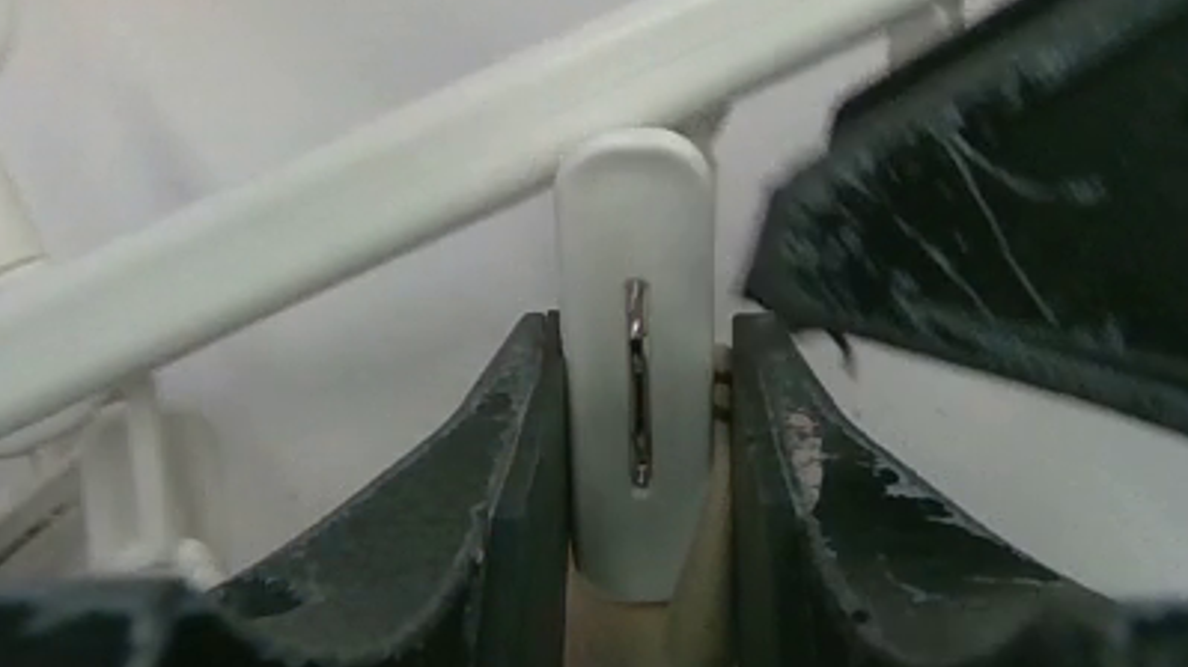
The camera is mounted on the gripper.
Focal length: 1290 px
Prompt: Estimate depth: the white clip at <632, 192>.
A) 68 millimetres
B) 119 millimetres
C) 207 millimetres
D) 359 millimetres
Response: B

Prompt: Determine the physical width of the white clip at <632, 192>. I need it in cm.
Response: 1.4 centimetres.

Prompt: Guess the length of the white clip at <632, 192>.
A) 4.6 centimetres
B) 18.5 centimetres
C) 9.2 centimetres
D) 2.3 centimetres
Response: A

